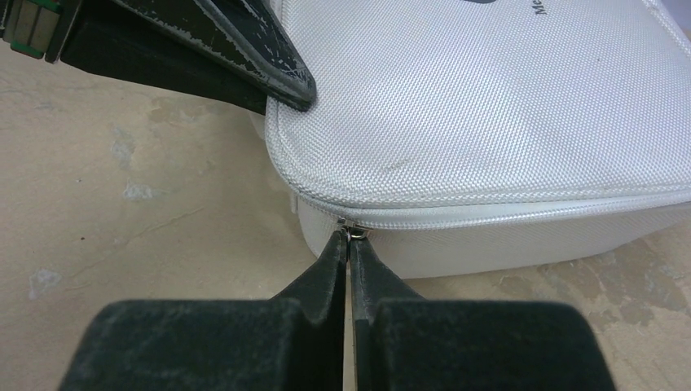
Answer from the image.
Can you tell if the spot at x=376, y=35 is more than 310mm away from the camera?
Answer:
no
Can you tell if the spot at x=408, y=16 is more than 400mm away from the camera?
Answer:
no
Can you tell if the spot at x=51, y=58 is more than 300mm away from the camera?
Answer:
no
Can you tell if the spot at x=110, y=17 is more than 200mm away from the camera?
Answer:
no
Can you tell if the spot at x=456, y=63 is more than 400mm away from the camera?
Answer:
no
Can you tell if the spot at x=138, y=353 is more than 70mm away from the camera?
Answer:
no
